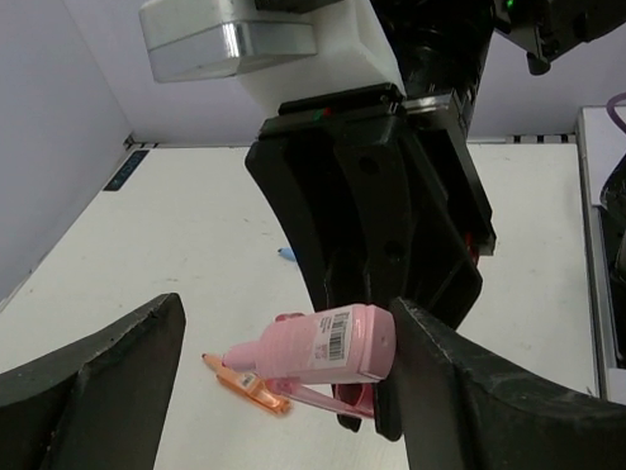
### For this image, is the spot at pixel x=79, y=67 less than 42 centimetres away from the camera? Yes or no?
no

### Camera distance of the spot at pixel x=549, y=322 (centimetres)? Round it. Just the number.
48

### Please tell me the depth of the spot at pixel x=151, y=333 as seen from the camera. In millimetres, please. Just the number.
121

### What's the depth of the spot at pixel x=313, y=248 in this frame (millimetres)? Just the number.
195

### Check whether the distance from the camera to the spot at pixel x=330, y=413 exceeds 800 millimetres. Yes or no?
no

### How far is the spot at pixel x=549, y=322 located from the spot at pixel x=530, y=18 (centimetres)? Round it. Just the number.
33

